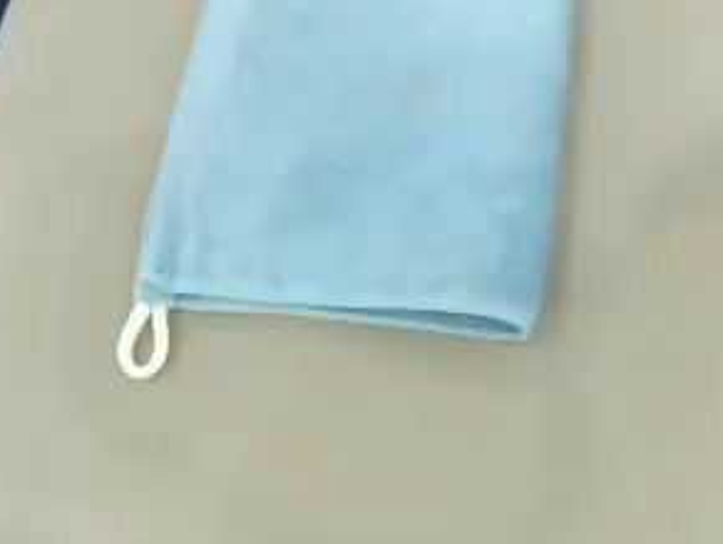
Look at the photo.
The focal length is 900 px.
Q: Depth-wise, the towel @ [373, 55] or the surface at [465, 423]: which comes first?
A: the surface at [465, 423]
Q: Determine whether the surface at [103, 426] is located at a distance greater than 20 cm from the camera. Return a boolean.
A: true
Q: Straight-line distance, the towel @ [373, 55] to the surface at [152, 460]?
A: about 21.1 cm
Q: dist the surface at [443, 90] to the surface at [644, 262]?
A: about 11.9 cm
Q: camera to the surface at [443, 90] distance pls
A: about 41.0 cm
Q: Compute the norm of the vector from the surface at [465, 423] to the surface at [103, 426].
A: about 14.8 cm
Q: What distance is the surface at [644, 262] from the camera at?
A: about 37.6 cm
